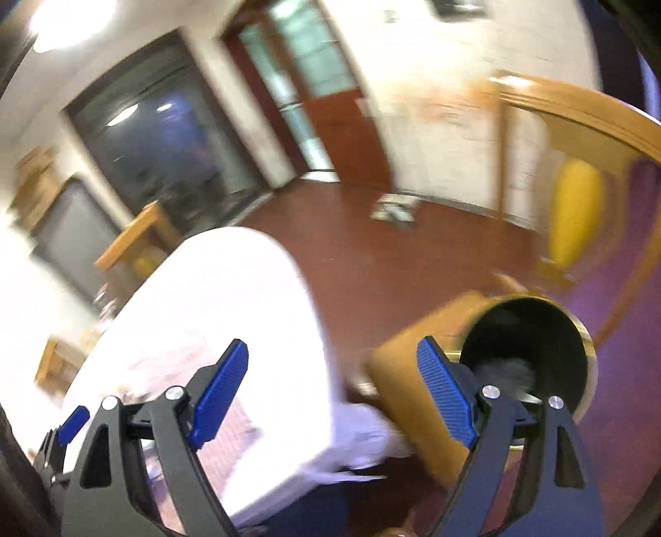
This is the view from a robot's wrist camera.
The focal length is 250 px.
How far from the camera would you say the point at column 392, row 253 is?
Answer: Depth: 148.4 centimeters.
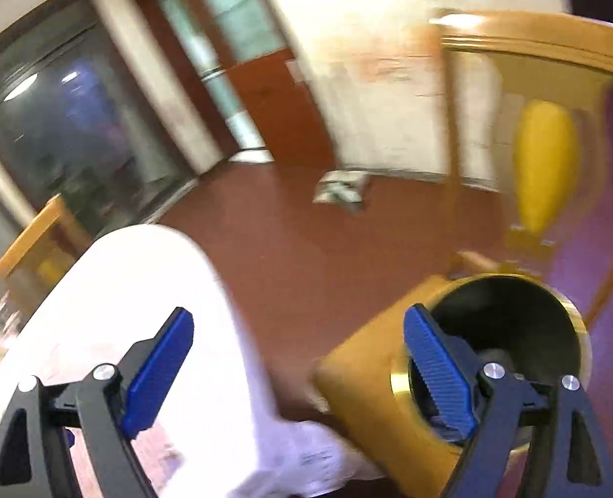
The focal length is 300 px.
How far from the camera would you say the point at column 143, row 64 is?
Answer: Depth: 211.5 centimeters.
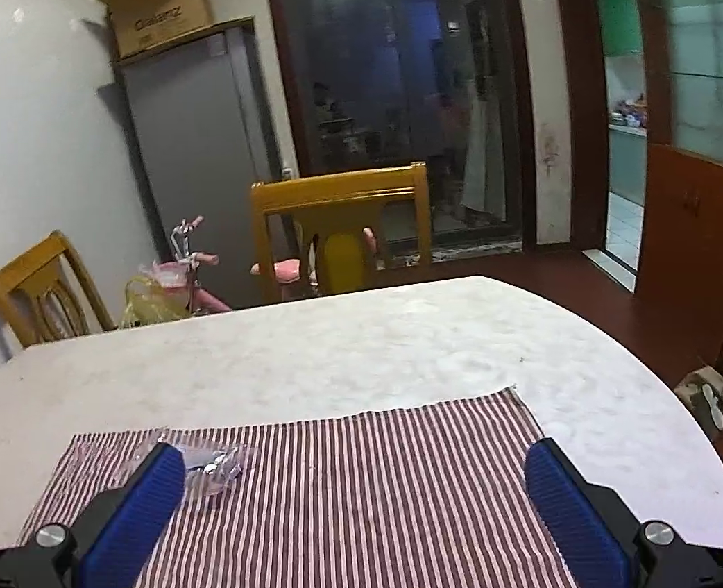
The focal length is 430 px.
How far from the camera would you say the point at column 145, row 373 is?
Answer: Depth: 62.8 centimeters.
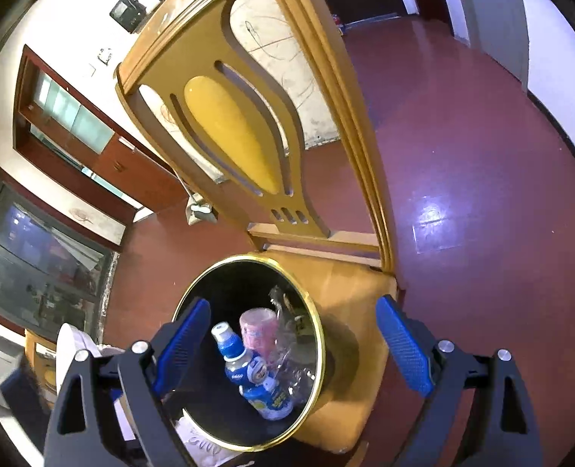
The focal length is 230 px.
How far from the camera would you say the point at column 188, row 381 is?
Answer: Depth: 26.9 centimeters.
